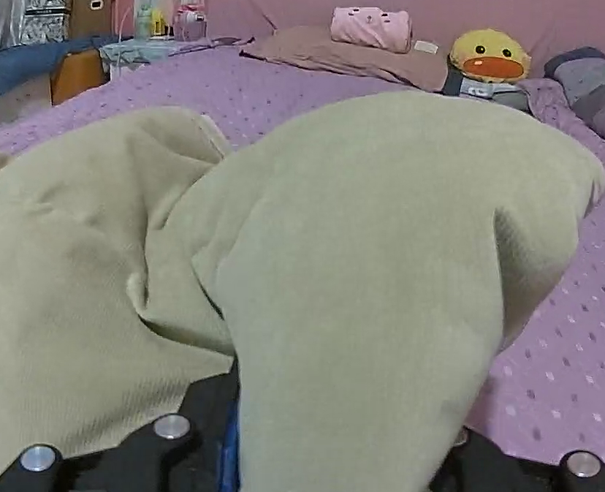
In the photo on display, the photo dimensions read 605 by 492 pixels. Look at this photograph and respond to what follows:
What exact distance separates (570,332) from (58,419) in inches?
19.85

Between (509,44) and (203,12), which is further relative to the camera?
(203,12)

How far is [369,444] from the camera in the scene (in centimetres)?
7.0

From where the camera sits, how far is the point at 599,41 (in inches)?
53.99

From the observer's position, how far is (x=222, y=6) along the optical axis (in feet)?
5.78

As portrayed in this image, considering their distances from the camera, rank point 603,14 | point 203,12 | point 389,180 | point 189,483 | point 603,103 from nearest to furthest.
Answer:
1. point 189,483
2. point 389,180
3. point 603,103
4. point 603,14
5. point 203,12

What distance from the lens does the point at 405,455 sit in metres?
0.07

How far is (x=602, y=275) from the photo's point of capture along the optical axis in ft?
1.77

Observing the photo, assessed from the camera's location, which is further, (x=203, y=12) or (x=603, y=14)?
(x=203, y=12)

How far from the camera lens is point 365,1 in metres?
1.58

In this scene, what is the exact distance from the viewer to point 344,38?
1.55 m

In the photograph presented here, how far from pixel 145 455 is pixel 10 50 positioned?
2.15 metres

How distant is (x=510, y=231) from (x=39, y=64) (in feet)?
6.71

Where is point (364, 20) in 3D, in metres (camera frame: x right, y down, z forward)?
(0.230, -0.832, 1.507)

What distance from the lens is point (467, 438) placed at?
0.08 metres

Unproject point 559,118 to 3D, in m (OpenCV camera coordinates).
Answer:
(0.764, -0.374, 1.145)

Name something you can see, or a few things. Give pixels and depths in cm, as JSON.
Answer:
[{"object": "duck toy", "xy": [489, 58], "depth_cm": 140.2}]

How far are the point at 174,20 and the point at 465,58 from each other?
53.09 inches
